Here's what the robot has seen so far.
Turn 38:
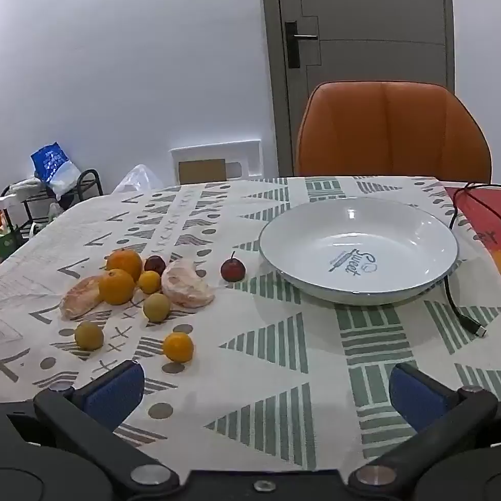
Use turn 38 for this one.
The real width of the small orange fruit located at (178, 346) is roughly 27 millimeters.
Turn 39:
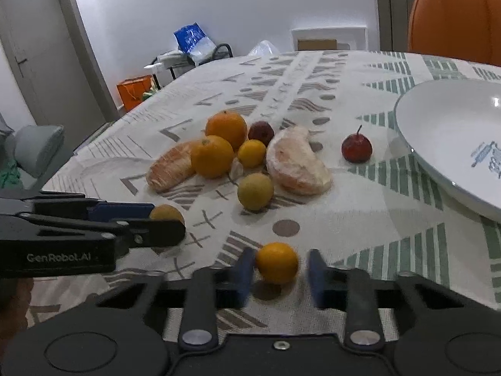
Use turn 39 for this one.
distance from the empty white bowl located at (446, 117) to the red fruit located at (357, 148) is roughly 107 millimeters
